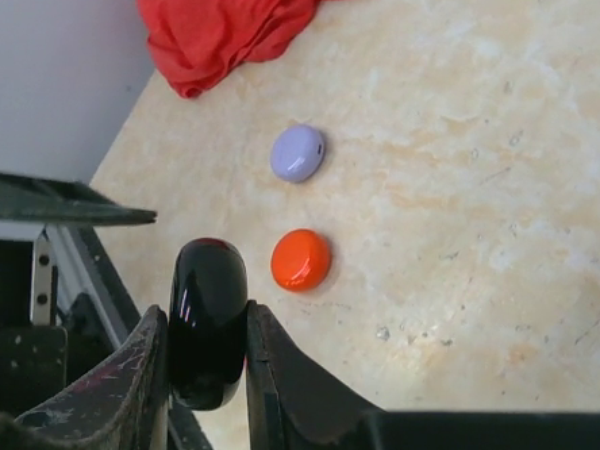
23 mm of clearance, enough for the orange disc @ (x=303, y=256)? no
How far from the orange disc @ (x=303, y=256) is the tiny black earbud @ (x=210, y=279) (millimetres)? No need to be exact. 261
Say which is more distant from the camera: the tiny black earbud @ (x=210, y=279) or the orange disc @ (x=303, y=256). orange disc
